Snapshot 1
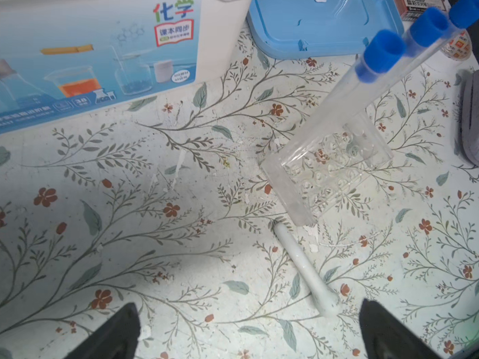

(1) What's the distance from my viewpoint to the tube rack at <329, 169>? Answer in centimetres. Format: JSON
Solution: {"result_cm": 27.1}
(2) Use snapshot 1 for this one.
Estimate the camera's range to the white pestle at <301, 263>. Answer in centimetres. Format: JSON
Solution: {"result_cm": 22.4}
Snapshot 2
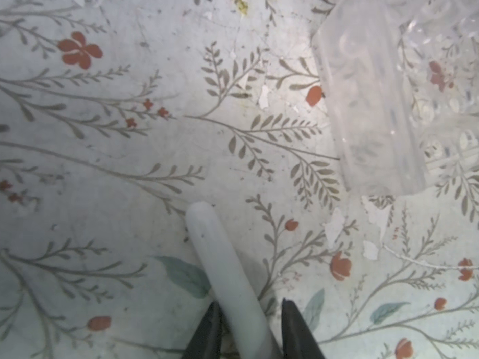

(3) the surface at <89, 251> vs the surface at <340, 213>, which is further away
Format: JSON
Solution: {"result": "surface at <340, 213>"}
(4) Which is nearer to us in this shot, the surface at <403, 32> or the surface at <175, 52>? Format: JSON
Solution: {"result": "surface at <175, 52>"}
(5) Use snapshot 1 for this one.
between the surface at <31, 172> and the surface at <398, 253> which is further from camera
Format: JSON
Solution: {"result": "surface at <398, 253>"}
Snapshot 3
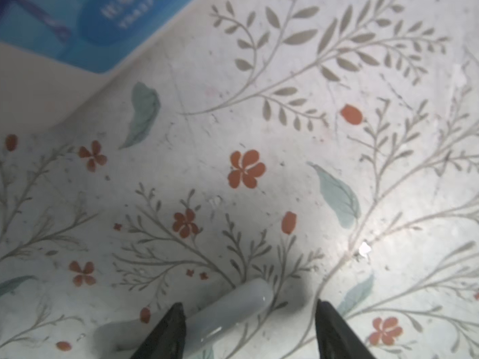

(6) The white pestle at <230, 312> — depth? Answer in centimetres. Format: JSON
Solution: {"result_cm": 10.6}
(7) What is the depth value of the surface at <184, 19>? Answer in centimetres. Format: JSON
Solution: {"result_cm": 9.3}
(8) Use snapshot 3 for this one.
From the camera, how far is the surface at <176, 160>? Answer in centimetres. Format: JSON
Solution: {"result_cm": 10.1}
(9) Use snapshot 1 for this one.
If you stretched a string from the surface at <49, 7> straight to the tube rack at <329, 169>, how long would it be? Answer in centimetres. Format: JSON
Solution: {"result_cm": 26.5}
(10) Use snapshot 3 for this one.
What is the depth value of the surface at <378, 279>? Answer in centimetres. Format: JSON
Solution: {"result_cm": 9.8}
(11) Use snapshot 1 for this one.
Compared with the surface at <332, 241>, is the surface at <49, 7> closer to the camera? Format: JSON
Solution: {"result": true}
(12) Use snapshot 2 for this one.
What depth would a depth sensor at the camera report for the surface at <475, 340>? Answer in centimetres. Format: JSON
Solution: {"result_cm": 12.2}
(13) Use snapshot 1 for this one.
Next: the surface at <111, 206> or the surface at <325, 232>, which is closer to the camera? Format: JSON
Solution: {"result": "surface at <111, 206>"}
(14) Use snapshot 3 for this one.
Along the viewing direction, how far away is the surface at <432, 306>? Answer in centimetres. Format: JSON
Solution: {"result_cm": 9.7}
